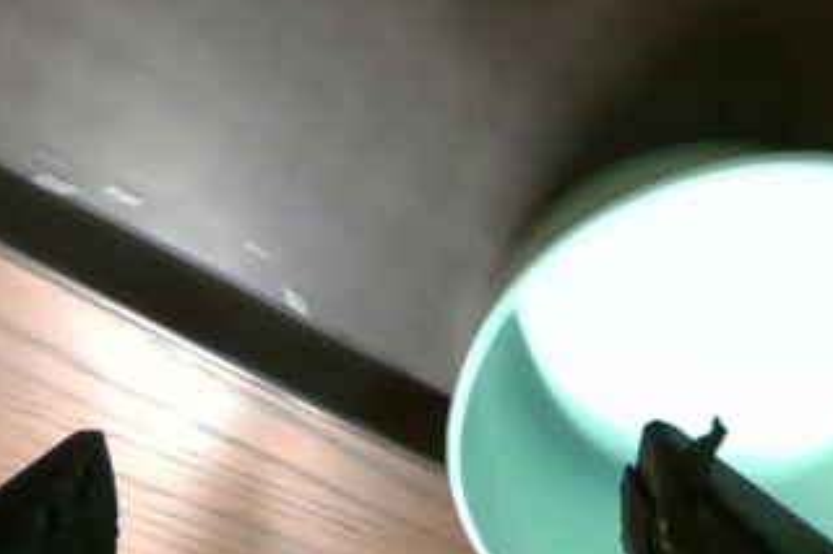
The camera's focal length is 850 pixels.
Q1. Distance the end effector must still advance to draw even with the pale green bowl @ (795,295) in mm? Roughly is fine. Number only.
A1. 101

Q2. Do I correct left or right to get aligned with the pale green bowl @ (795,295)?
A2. right

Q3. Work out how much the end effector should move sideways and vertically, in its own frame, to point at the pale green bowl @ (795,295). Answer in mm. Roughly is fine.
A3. right 104 / down 35

